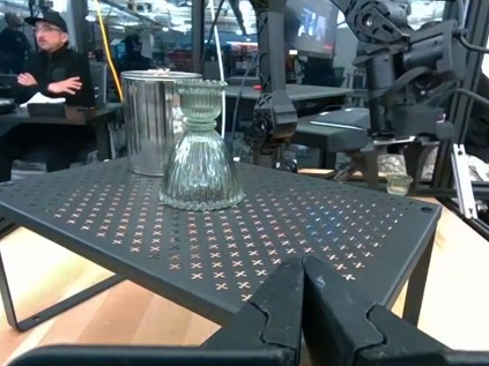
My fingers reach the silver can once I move 11 centimeters to the left, 2 centimeters up and 25 centimeters forward.
